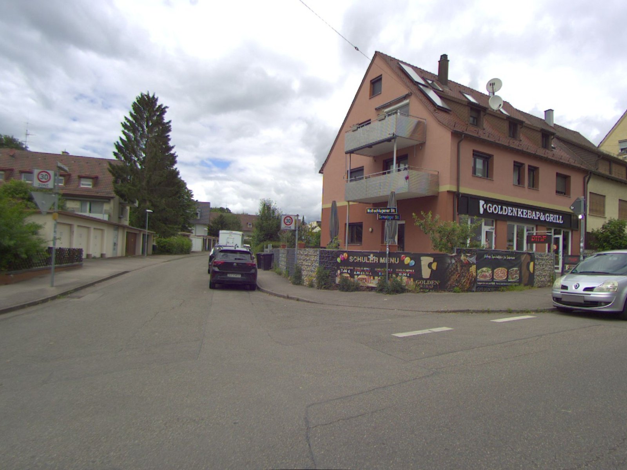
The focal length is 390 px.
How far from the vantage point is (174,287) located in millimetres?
13193

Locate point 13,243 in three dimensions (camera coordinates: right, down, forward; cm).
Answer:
(-998, 27, 1275)

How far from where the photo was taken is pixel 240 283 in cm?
1546

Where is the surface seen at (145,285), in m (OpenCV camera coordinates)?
(-5.93, 1.71, 13.53)

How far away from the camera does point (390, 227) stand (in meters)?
16.1

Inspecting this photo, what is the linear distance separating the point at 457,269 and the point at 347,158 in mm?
14634

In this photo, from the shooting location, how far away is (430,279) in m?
12.8

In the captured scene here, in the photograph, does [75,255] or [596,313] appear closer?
[596,313]

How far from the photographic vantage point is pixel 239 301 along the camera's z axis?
1033 centimetres

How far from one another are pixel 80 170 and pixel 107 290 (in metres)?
41.7

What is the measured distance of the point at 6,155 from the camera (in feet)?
149

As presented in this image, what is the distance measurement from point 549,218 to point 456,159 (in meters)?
8.99

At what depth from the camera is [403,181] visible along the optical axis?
18.6 m

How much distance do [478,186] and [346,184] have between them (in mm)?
6960

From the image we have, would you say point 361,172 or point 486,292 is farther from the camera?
point 361,172

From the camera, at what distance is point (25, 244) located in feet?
43.4

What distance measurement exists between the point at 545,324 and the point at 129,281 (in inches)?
541

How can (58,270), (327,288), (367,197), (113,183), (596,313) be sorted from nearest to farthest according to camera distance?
(596,313) < (327,288) < (58,270) < (367,197) < (113,183)

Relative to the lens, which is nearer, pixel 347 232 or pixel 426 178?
pixel 426 178

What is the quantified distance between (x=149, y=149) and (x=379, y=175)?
33049 millimetres

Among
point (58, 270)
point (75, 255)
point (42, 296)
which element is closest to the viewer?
point (42, 296)

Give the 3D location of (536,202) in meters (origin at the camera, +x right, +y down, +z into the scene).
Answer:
(13.10, -1.84, 22.76)

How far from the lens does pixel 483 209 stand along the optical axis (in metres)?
20.4
